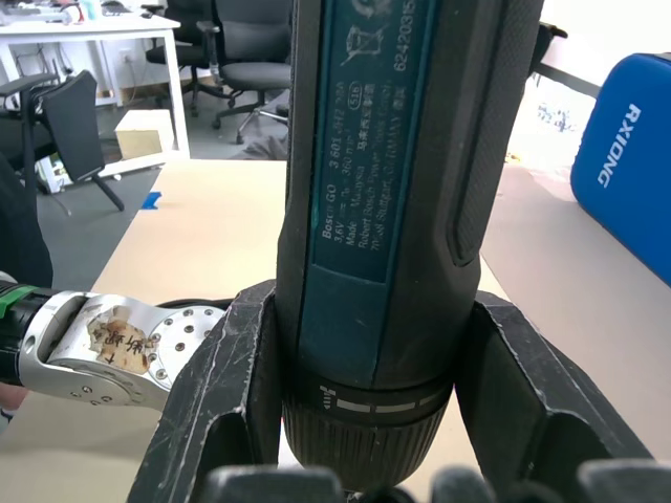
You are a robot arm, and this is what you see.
Tell which is farther away: the spot at (28, 444) or the spot at (163, 194).
Answer: the spot at (163, 194)
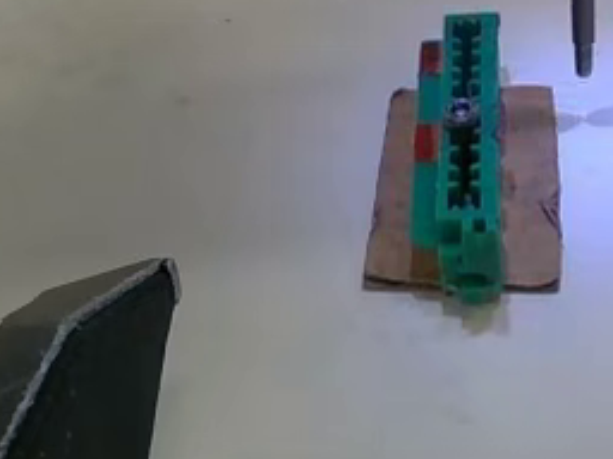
Tell which is farther away: the spot at (571, 254) or the spot at (384, 58).
Answer: the spot at (384, 58)
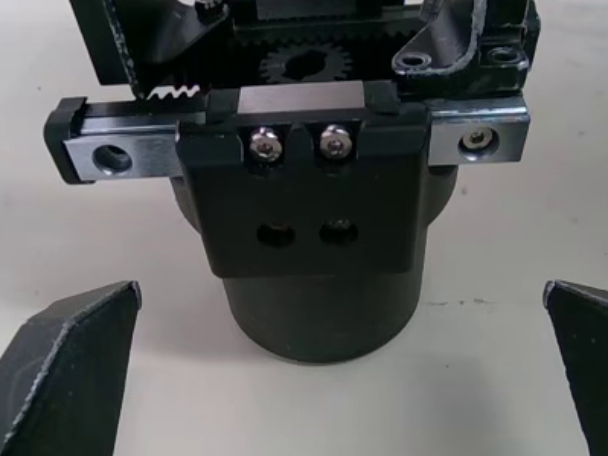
Tell which is farther away: the spot at (427, 202) or the spot at (28, 377).
Answer: the spot at (427, 202)
